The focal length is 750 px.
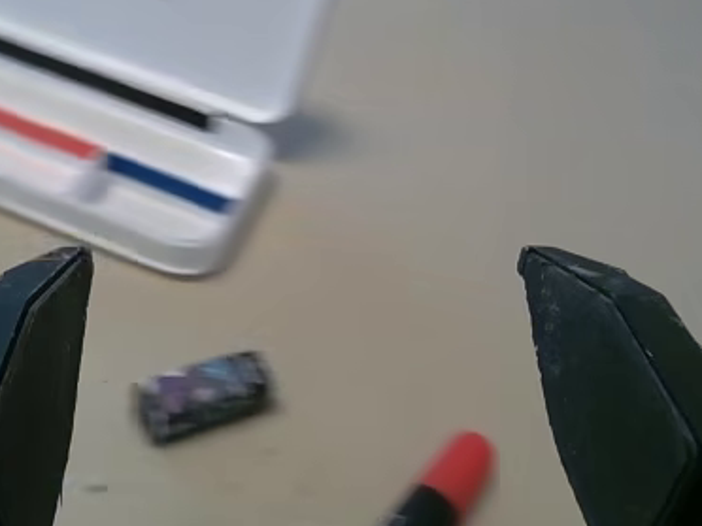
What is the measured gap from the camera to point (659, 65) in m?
0.529

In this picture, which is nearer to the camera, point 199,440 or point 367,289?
point 199,440

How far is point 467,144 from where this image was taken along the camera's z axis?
394 mm

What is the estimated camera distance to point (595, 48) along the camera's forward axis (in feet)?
1.725

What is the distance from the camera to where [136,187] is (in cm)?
30.8

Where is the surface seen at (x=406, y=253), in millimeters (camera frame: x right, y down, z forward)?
(23, -4, 320)

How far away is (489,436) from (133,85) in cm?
22.2

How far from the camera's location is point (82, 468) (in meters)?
0.217

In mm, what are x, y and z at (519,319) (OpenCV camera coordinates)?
(66, 22, 310)

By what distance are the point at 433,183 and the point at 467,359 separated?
0.343 ft

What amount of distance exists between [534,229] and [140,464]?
21.3cm

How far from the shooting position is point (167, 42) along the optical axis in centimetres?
33.7

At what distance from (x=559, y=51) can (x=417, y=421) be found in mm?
333

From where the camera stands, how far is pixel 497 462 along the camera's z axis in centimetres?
25.8

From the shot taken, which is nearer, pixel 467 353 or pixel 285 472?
pixel 285 472

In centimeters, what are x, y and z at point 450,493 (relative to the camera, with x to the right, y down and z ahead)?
(2.9, 6.9, 23.3)

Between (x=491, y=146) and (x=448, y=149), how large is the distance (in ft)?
0.091

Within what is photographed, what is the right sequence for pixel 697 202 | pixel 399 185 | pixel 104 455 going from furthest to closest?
pixel 697 202 > pixel 399 185 > pixel 104 455

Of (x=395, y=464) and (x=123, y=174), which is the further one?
(x=123, y=174)

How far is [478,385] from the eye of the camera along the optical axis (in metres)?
0.279

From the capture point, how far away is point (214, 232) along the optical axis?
294mm

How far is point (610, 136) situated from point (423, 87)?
0.108m

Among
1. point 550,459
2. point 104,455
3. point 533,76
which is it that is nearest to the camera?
point 104,455
